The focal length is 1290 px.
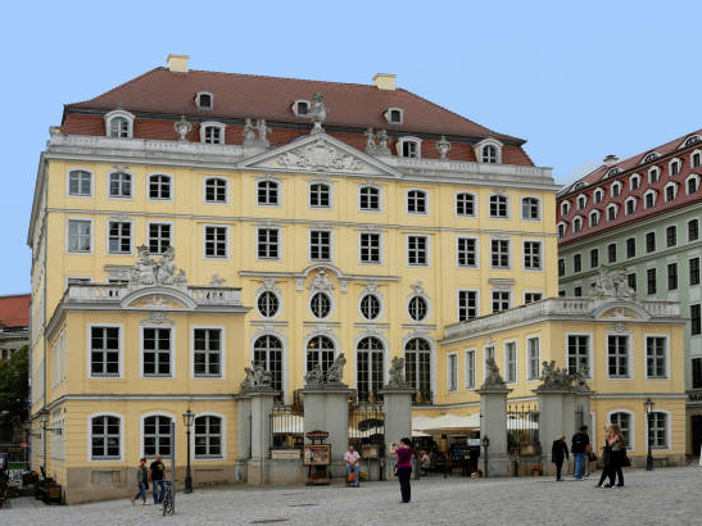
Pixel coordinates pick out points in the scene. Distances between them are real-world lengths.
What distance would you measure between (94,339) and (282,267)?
18.4m

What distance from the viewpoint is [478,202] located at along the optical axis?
70644 millimetres

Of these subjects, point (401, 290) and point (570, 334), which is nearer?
point (570, 334)

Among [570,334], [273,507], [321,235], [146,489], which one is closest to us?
[273,507]

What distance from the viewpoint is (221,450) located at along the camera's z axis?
49.4 meters

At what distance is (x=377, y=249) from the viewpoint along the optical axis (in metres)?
68.7

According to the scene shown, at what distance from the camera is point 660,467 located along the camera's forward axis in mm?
55166

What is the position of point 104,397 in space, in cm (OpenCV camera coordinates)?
(-934, 508, 4900)

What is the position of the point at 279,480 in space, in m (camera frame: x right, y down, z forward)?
(-2.59, 7.83, 46.52)

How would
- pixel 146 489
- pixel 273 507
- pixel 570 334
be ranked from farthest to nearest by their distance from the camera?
pixel 570 334 → pixel 146 489 → pixel 273 507

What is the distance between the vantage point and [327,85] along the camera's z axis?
76.4m

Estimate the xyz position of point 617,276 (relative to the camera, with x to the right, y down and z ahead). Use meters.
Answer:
(11.95, 0.60, 57.74)

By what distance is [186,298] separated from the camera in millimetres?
50292

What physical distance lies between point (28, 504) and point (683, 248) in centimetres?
3993

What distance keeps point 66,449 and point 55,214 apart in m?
18.4

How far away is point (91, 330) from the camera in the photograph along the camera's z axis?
49.4m

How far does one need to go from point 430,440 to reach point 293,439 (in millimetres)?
13578

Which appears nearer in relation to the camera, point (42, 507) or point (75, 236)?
point (42, 507)

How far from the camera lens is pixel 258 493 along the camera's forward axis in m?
42.0

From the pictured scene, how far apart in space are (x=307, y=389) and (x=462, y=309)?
23.6 metres

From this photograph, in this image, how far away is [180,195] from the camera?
2588 inches

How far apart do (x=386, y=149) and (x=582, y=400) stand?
23921mm

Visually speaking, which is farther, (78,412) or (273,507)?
(78,412)
